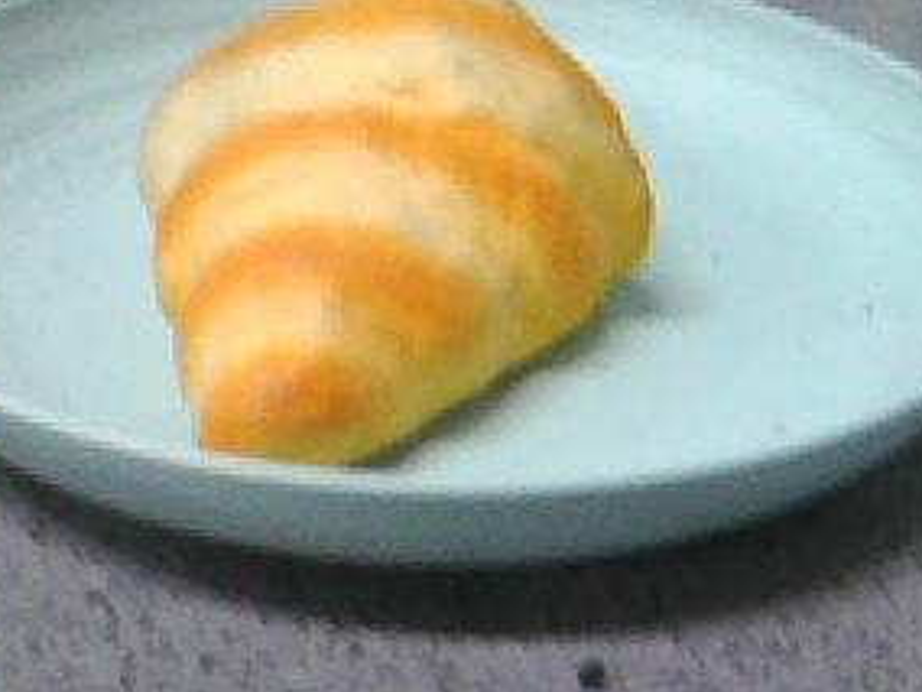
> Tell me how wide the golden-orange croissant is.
7.9 cm.
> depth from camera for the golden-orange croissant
23.3 cm.
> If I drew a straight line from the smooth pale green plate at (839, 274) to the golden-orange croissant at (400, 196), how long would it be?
9.6 cm.
